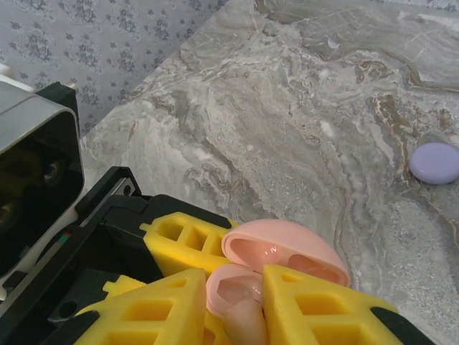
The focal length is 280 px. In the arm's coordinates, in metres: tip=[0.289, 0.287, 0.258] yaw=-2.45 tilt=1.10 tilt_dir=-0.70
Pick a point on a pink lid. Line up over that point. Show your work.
Pink lid: at (262, 242)
Where the gripper would land: (248, 289)
Gap right in the picture ~ 0.008 m
Gap up in the picture ~ 0.016 m
Picture right, in the arm's axes = (cos(yaw), sin(yaw)) = (cos(-2.45), sin(-2.45)) = (-0.770, -0.638)
Picture up, in the arm's axes = (-sin(yaw), cos(yaw)) = (0.638, -0.770)
Move = gap right * picture right + gap up * picture up = 0.008 * (-0.770, -0.638) + 0.016 * (0.638, -0.770) = (0.004, -0.017) m
New position = tip + move = (0.289, 0.287) + (0.004, -0.017) = (0.293, 0.270) m
Distance to move = sqrt(0.004**2 + (-0.017)**2) = 0.017 m
Already lined up (within 0.02 m)? 0.017 < 0.02, so yes
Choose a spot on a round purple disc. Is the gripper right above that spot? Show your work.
Round purple disc: at (434, 162)
Where the gripper would land: (248, 289)
Gap right in the picture ~ 0.156 m
Gap up in the picture ~ 0.155 m
Picture right, in the arm's axes = (cos(yaw), sin(yaw)) = (cos(-2.45), sin(-2.45)) = (-0.770, -0.638)
Picture up, in the arm's axes = (-sin(yaw), cos(yaw)) = (0.638, -0.770)
Move = gap right * picture right + gap up * picture up = 0.156 * (-0.770, -0.638) + 0.155 * (0.638, -0.770) = (-0.021, -0.219) m
New position = tip + move = (0.289, 0.287) + (-0.021, -0.219) = (0.268, 0.068) m
Distance to move = sqrt((-0.021)**2 + (-0.219)**2) = 0.220 m
Lined up (within 0.02 m)? 0.220 >= 0.02, so no
